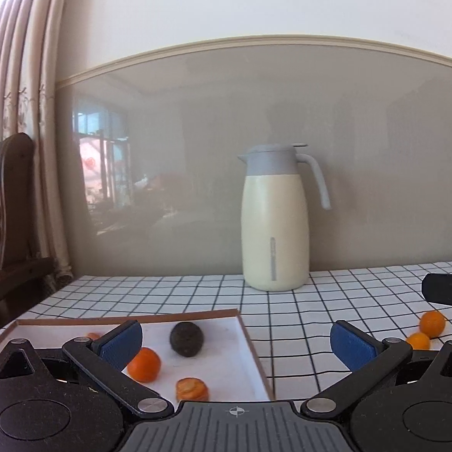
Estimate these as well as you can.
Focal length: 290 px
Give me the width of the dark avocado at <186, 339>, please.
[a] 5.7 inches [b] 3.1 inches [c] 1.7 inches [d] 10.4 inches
[c]
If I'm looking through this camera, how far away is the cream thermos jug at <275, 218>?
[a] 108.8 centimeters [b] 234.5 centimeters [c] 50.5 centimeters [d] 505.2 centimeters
[c]
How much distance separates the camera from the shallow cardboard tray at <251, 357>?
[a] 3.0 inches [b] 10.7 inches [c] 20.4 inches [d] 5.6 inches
[b]
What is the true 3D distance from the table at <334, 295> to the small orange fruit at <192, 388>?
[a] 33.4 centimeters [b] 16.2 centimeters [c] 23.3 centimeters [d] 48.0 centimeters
[a]
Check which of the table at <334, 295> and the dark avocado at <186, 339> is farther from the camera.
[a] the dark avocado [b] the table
[b]
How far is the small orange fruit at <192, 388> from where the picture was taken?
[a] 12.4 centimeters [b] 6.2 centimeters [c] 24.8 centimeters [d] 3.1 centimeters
[c]
